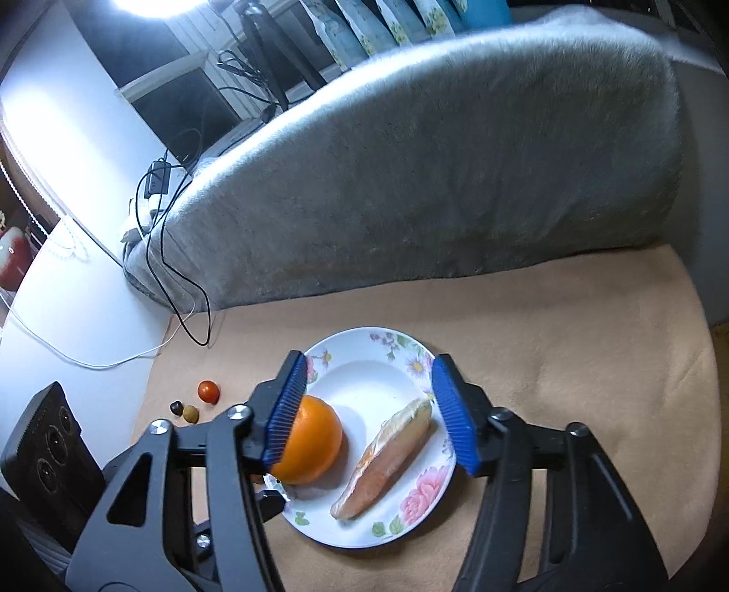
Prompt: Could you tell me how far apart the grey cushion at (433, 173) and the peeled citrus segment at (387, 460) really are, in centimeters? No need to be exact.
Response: roughly 19 centimeters

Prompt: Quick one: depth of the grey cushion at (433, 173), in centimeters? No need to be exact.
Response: roughly 17 centimeters

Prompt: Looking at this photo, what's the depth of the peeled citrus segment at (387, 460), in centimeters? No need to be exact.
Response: roughly 16 centimeters

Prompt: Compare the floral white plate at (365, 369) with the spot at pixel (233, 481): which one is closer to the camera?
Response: the spot at pixel (233, 481)

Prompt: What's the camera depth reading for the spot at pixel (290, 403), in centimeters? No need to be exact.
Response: roughly 9 centimeters

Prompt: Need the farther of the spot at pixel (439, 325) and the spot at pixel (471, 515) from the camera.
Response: the spot at pixel (439, 325)

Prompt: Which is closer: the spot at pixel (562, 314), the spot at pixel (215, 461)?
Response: the spot at pixel (215, 461)

